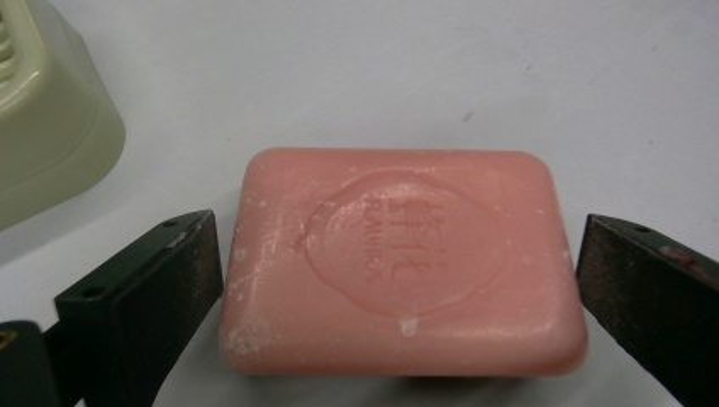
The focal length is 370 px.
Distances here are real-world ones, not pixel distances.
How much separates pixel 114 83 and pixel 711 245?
20.6 cm

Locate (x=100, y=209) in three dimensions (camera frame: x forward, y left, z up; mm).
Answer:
(111, 78, -2)

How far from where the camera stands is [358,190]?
8.1 centimetres

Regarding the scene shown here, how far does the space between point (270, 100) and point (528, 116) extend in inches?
3.65

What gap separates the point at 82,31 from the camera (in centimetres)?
14.4

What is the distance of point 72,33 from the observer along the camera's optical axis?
131mm

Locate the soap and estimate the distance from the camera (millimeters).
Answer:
(399,262), 75 millimeters

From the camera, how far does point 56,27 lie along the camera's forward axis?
11.3 cm

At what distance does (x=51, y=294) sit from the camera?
100mm

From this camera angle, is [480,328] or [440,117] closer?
[480,328]

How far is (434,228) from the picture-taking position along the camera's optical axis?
0.256ft

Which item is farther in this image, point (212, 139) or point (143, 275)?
point (212, 139)

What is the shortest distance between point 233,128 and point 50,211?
6.0 centimetres

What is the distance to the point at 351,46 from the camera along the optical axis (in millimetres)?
144

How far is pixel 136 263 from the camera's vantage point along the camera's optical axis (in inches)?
2.49

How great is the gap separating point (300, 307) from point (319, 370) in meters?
0.012

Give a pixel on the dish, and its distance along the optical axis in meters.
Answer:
[46, 111], 0.094 meters

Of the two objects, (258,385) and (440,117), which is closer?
(258,385)

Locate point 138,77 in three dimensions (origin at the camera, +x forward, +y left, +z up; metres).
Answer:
(0.134, 0.081, 0.046)
